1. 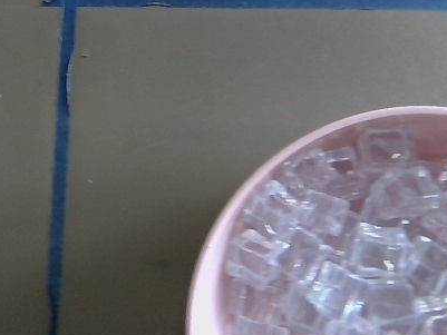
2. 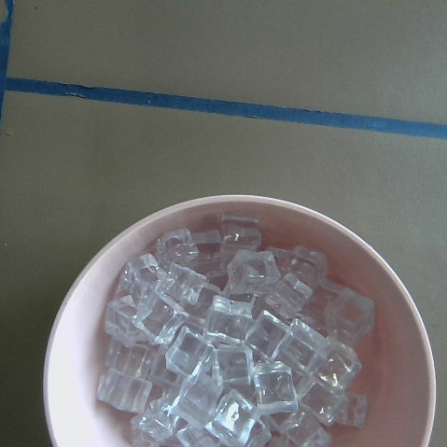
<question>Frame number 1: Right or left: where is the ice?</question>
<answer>right</answer>
